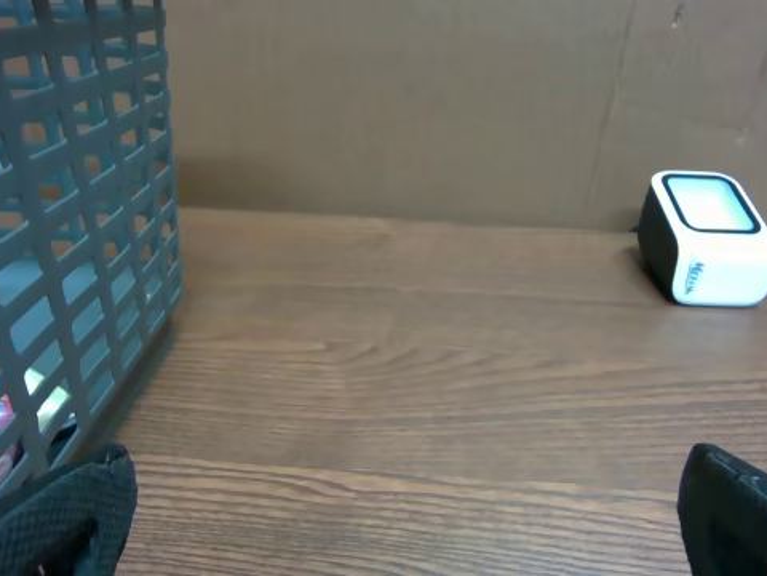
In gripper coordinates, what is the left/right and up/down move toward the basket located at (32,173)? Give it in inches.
Left: 5.4 inches, up: 1.0 inches

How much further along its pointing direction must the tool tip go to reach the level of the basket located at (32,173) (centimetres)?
About 12.0 centimetres

